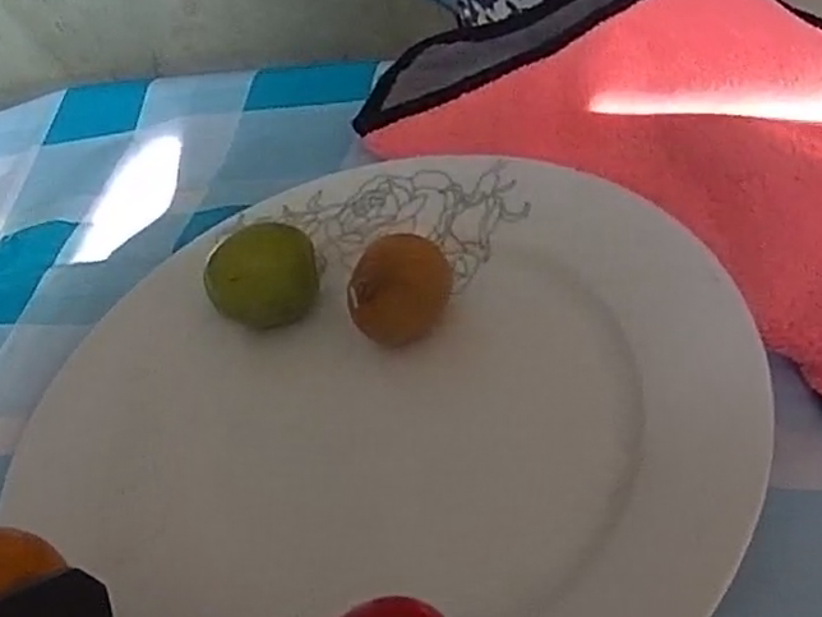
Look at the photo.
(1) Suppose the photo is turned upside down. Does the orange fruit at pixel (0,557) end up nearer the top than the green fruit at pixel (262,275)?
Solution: Yes
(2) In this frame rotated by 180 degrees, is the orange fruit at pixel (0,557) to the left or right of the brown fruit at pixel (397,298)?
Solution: Right
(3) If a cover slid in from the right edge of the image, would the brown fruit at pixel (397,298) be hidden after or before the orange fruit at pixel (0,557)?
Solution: Before
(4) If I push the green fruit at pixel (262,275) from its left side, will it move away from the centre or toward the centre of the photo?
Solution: Toward the centre
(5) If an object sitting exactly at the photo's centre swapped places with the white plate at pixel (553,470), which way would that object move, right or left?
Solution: Right
